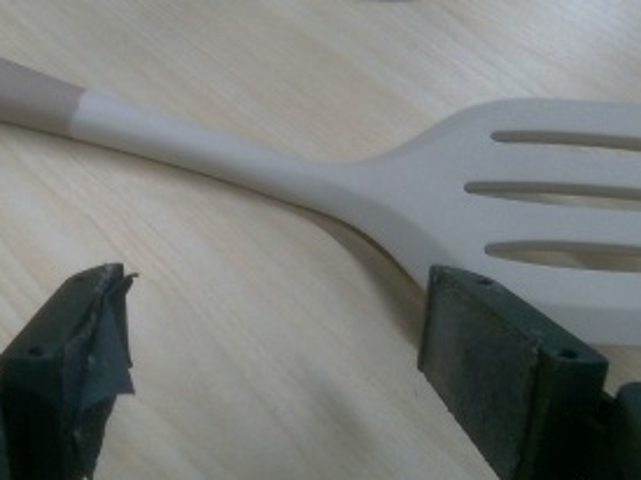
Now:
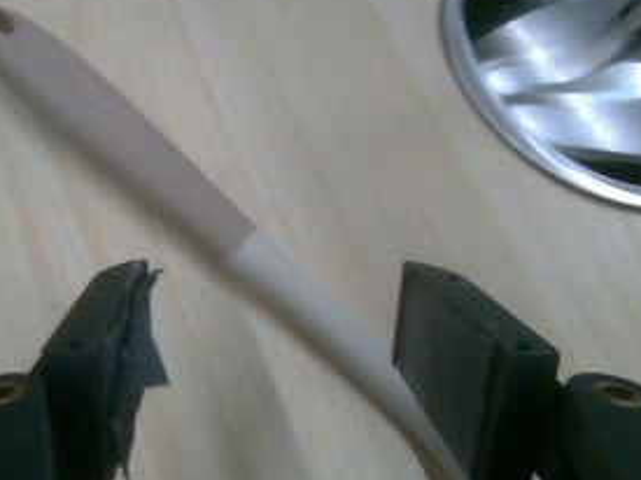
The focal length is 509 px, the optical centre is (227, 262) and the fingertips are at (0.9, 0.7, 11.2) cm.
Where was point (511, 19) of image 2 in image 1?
out of view
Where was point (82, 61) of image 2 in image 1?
out of view
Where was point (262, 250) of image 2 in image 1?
[98, 103]
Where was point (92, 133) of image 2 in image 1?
out of view
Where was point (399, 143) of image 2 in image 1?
[203, 6]
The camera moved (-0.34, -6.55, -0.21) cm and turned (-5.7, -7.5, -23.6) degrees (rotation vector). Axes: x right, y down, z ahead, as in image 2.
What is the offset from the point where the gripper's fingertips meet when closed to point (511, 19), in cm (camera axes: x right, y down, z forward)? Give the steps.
In image 1: out of view, so can't triangulate
Depth ≈ 20.4 cm
Right of the camera ≈ 11.5 cm
Down from the camera ≈ -9.9 cm
Offset = (right, down, depth) - fingertips = (11.5, -9.9, 20.4) - (0.9, 0.7, 11.2) = (10.6, -10.6, 9.2) cm
Between the fingers? no
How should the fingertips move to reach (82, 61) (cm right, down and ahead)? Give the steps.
In image 1: out of view, so can't triangulate
Depth ≈ 16.6 cm
Right of the camera = (x - centre x) · depth / focal length = (82 - 227) · 16.6 / 509 = -4.7 cm
Down from the camera = (y - centre y) · depth / focal length = (61 - 262) · 16.6 / 509 = -6.6 cm
Offset = (right, down, depth) - fingertips = (-4.7, -6.6, 16.6) - (0.9, 0.7, 11.2) = (-5.6, -7.3, 5.4) cm
Between the fingers? no
